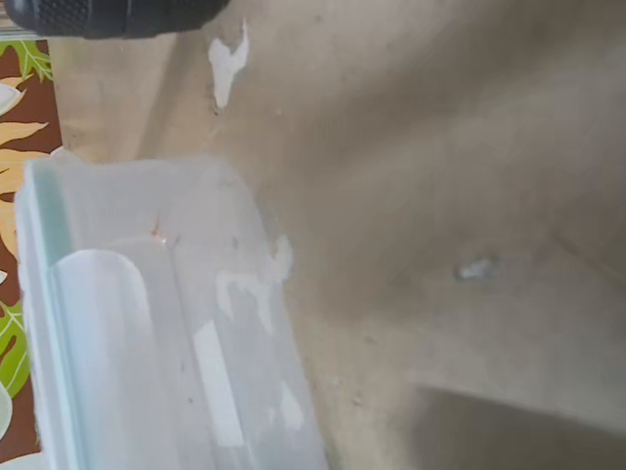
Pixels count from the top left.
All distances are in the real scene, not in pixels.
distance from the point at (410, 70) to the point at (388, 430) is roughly 7 centimeters
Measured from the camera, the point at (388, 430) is 12 centimeters away.
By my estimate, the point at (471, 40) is 9 centimeters from the camera.
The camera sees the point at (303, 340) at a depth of 14 centimeters.
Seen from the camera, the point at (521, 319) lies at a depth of 9 centimeters.
